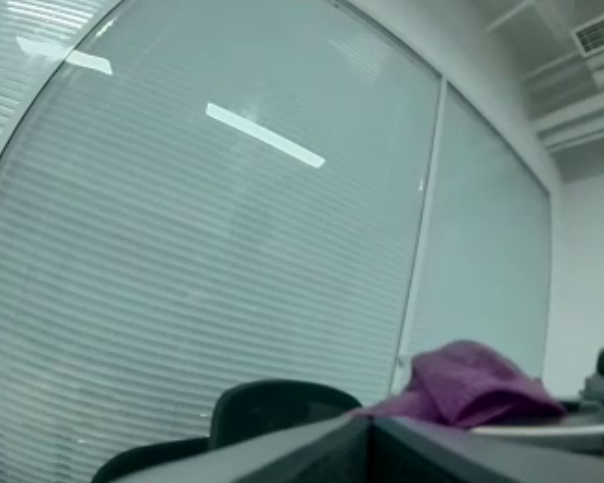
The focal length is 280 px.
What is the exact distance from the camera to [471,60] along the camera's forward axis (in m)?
1.28

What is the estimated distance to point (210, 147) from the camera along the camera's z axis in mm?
688

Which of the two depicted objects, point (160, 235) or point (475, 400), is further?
point (160, 235)

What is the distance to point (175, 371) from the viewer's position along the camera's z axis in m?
0.56

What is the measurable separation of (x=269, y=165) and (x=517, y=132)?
62.22 inches

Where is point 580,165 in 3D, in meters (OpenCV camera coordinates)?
(2.049, -0.671, 1.477)

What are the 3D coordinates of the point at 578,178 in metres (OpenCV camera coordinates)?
(1.990, -0.554, 1.456)

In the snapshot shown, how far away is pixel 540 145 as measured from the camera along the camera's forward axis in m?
1.49

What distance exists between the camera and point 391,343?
2.498 ft

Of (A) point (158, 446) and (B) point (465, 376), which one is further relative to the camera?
(A) point (158, 446)

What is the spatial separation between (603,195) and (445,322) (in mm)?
1680

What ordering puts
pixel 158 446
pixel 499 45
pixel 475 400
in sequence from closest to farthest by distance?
pixel 475 400 → pixel 158 446 → pixel 499 45

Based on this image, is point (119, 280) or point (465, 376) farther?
point (119, 280)

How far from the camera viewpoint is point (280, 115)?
77.7 cm

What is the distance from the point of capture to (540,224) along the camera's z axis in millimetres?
1301

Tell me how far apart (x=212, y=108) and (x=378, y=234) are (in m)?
0.58

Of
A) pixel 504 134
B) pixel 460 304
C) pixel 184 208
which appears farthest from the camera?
pixel 504 134

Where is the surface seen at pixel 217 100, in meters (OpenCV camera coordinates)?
(-0.228, -0.371, 0.718)

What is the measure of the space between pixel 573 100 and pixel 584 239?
1.06m

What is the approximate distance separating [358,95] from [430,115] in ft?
1.16

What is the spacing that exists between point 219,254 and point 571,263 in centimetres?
196.9

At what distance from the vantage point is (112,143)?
60.5 cm

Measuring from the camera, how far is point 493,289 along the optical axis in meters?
1.00
